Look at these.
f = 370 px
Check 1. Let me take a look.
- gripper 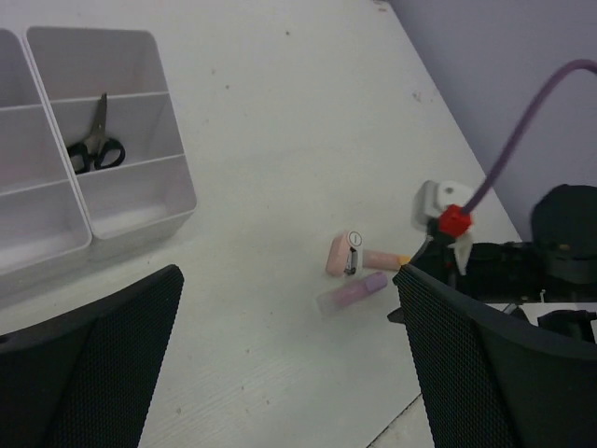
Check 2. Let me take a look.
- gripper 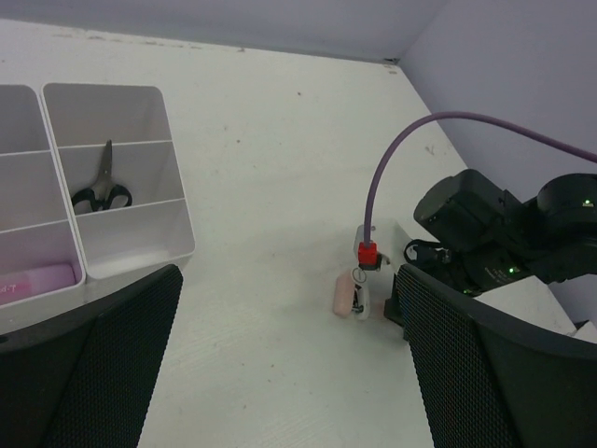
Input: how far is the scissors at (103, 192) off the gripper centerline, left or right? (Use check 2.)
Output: 18.3 cm to the left
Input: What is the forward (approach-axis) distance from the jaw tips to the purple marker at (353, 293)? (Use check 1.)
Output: Approx. 17.2 cm
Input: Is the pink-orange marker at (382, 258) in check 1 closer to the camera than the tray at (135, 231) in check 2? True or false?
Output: False
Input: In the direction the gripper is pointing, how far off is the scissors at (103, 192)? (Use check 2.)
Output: Approx. 17.7 cm
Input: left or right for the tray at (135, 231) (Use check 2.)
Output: Left
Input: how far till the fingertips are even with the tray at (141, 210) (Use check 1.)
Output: Approx. 18.8 cm
